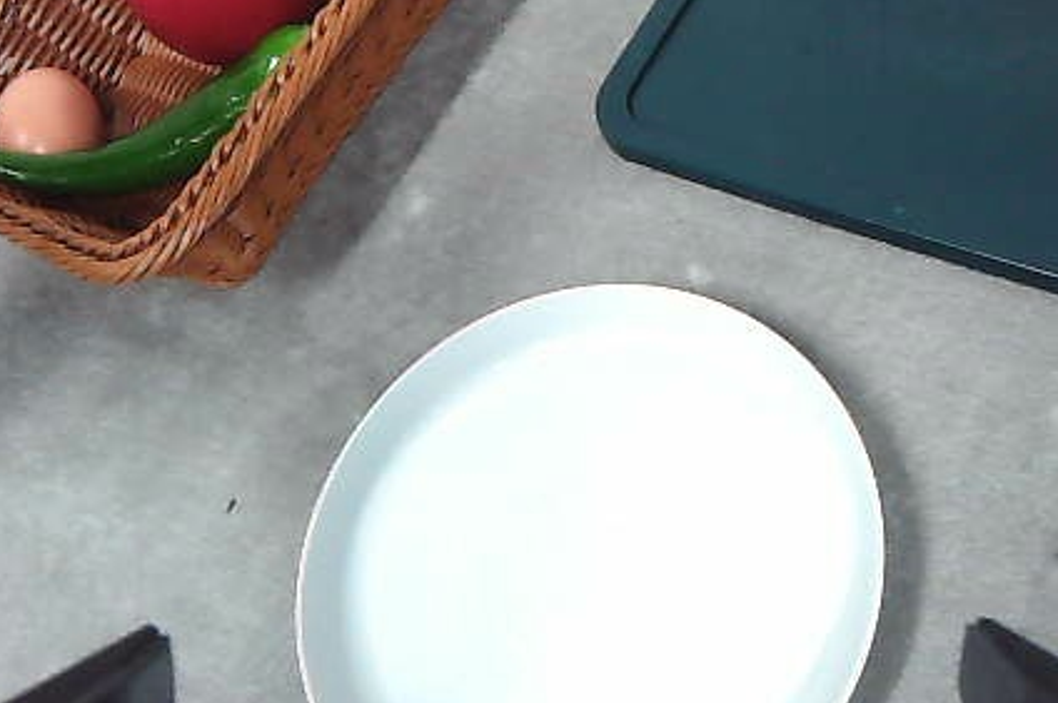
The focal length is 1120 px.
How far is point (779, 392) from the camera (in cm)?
34.7
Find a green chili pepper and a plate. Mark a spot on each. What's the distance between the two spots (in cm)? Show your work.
Green chili pepper: pixel (135, 145), depth ≈ 46.1 cm
Plate: pixel (592, 572), depth ≈ 34.9 cm
Difference in the image plane ≈ 24.2 cm
Depth difference = 46.1 - 34.9 = 11.2 cm
Straight-line distance = √(difference in the image plane² + depth difference²) = √(24.2² + 11.2²) = 26.7 cm
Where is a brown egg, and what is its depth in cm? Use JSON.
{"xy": [46, 115], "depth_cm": 48.0}
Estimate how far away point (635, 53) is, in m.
0.436
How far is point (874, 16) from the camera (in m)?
0.411
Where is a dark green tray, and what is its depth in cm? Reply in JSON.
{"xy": [1009, 68], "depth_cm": 38.2}
